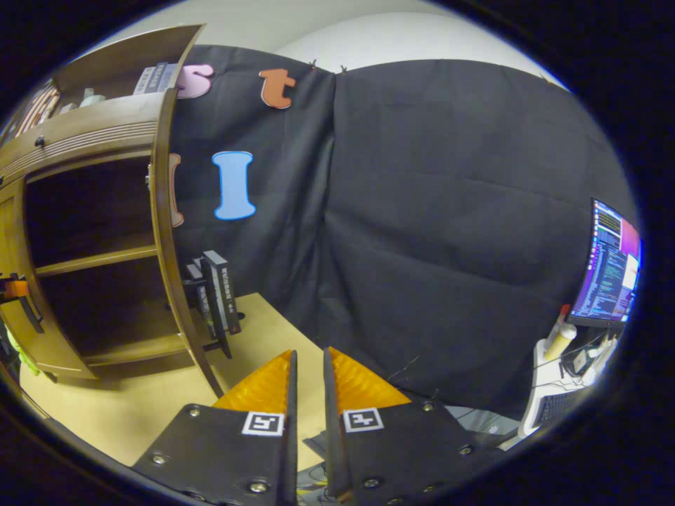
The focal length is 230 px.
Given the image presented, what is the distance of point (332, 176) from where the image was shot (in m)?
0.952

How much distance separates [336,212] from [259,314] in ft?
1.887

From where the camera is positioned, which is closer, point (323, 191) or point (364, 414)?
point (364, 414)

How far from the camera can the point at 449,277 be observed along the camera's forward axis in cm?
69.1

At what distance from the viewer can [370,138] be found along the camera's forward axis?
2.598 feet

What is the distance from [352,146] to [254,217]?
0.528 meters

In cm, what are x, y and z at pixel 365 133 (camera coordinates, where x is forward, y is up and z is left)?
(80.5, 55.0, -13.1)

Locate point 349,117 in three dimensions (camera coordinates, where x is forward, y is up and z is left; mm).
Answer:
(836, 677, -76)

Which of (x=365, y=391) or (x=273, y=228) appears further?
(x=273, y=228)

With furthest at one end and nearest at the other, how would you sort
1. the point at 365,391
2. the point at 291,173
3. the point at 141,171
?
the point at 291,173 → the point at 141,171 → the point at 365,391

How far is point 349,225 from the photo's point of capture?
0.947 m

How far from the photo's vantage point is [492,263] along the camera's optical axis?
22.97 inches

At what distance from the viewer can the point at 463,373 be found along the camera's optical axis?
0.670m

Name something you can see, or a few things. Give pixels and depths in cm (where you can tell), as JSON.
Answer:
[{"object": "black cloth booth wall", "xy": [451, 232], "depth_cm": 66.1}, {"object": "lit computer monitor", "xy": [613, 267]}]

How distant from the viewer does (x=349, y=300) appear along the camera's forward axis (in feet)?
3.445

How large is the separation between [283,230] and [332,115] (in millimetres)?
682

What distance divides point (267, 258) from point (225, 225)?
0.234 m

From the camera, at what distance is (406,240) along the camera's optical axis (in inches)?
30.45
